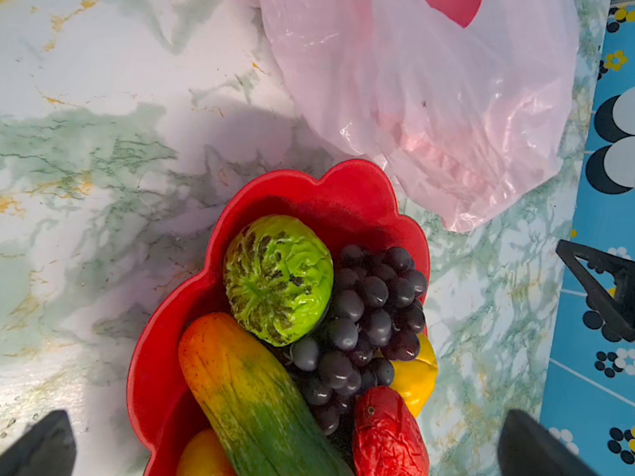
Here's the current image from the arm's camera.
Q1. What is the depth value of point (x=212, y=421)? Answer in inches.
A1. about 9.8 inches

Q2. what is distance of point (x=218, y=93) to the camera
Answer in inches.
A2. about 10.4 inches

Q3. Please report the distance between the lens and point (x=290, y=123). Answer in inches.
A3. about 12.2 inches

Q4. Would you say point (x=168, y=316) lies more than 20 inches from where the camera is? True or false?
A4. false

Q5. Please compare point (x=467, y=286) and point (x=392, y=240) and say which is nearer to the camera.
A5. point (x=392, y=240)

